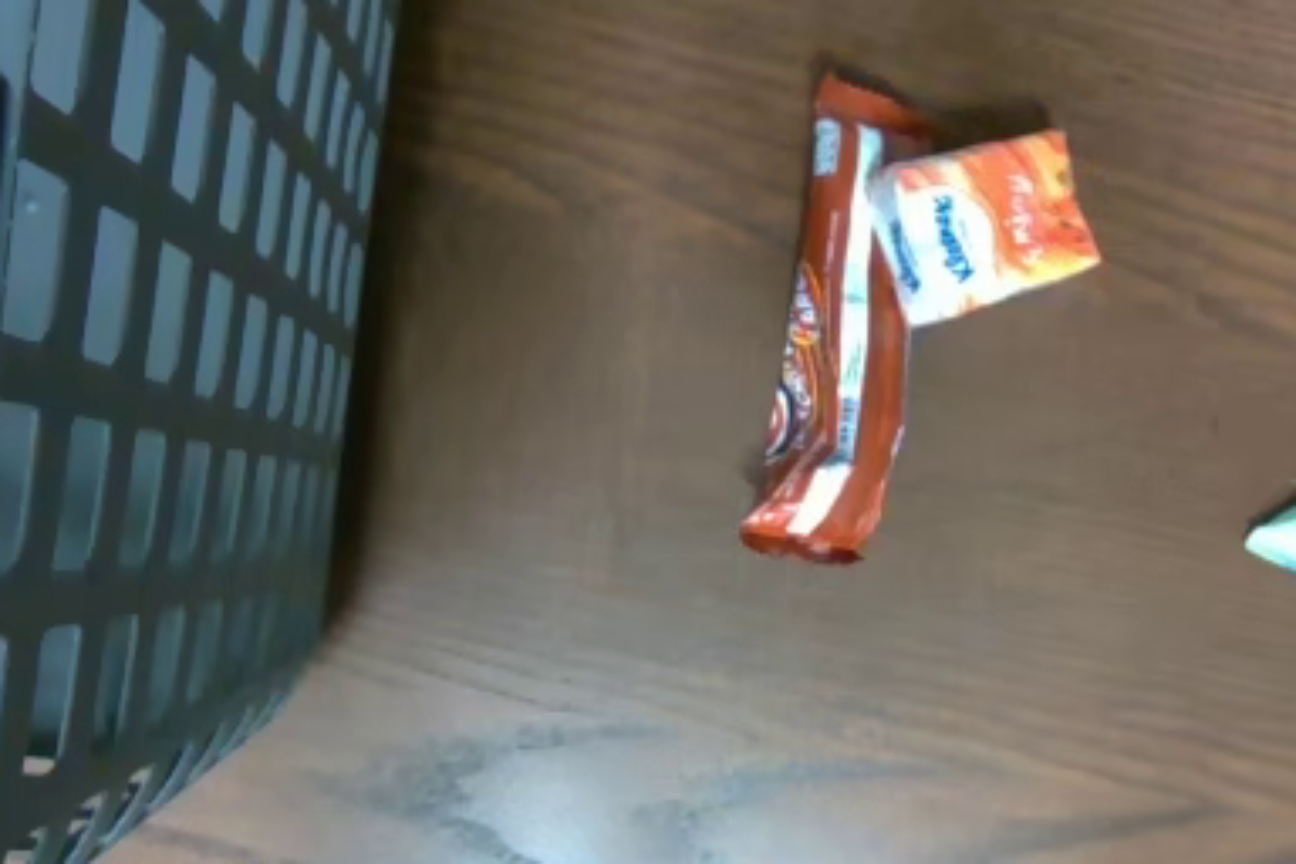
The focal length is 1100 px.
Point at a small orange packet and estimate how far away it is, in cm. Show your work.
Position in the image: (842, 372)
Endpoints: (808, 559), (888, 100)
Size in pixels = √((888 - 808)² + (559 - 100)²) = 466 px
True size ≈ 16.7 cm
Depth = focal length · true size / size in pixels = 1100 · 16.7 / 466 = 39.4 cm
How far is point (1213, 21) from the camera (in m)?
0.42
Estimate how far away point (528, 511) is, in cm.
40.1
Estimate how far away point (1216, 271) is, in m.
0.42
